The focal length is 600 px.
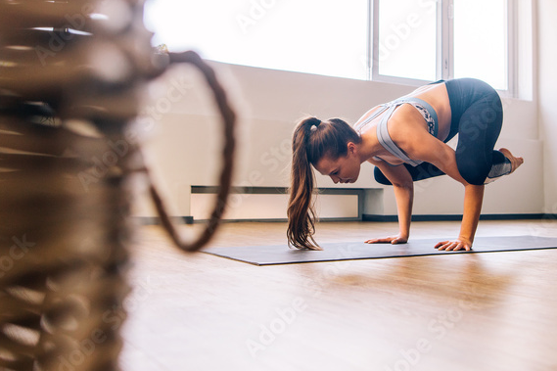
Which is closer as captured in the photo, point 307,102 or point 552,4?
point 307,102

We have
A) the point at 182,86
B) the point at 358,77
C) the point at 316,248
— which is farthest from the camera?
the point at 358,77

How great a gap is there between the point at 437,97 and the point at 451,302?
1553 mm

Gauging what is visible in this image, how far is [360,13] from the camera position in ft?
16.2

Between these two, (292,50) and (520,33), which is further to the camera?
(520,33)

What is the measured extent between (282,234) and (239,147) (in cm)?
294

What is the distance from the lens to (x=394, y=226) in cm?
404

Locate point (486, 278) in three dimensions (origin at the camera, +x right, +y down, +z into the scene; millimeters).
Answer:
(511, 230, 1437)

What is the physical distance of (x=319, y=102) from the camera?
4.68 metres

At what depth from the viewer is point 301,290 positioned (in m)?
1.29

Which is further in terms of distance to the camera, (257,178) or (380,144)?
(257,178)

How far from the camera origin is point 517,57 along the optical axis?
5.86 metres

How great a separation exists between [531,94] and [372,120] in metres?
4.06

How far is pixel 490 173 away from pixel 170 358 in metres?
2.05

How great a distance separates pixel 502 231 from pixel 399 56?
2.20 metres

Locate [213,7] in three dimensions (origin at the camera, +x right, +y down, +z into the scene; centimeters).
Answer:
(-45, -127, 433)

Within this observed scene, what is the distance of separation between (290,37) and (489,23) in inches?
91.3

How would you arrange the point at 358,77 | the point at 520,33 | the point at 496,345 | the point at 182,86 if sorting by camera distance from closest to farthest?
the point at 496,345, the point at 182,86, the point at 358,77, the point at 520,33

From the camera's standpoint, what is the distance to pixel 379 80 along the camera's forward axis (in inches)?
198

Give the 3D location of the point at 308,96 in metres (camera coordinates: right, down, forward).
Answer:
(0.24, -0.69, 4.64)

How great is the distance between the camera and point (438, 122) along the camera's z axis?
2.44 meters

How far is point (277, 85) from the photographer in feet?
14.9

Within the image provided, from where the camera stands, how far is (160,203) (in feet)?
0.78
